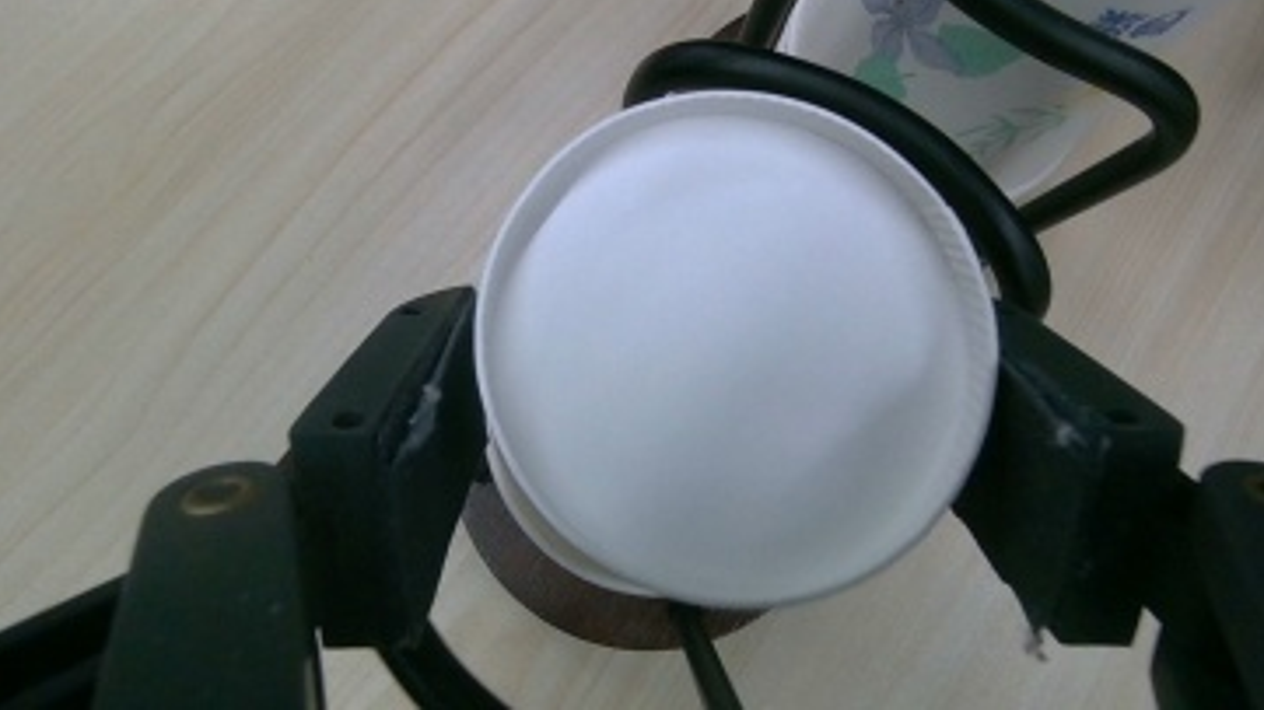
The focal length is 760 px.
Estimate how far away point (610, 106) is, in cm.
23.9
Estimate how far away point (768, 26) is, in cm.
14.5
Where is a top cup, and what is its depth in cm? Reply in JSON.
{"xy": [737, 306], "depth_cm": 8.0}
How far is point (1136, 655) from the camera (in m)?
0.211
